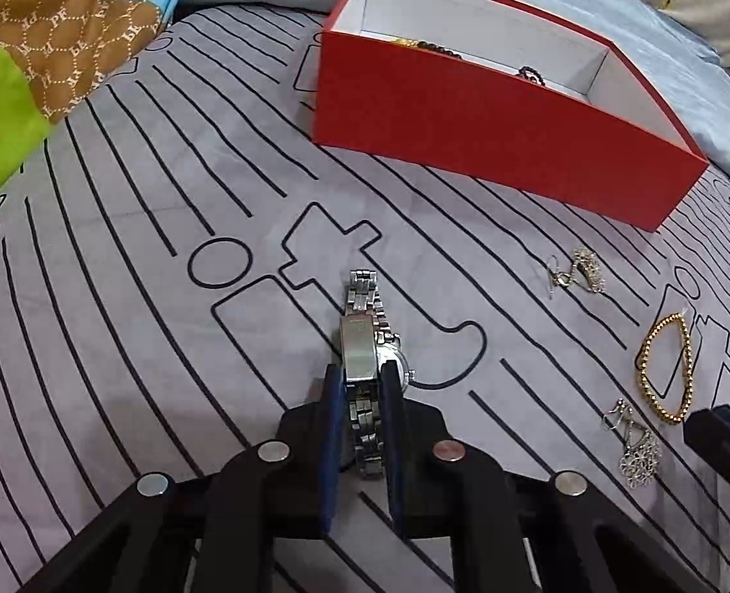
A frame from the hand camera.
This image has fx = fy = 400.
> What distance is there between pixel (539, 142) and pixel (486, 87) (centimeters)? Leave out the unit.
4.3
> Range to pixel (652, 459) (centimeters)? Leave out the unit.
13.7
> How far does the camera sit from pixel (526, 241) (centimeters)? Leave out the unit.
18.6
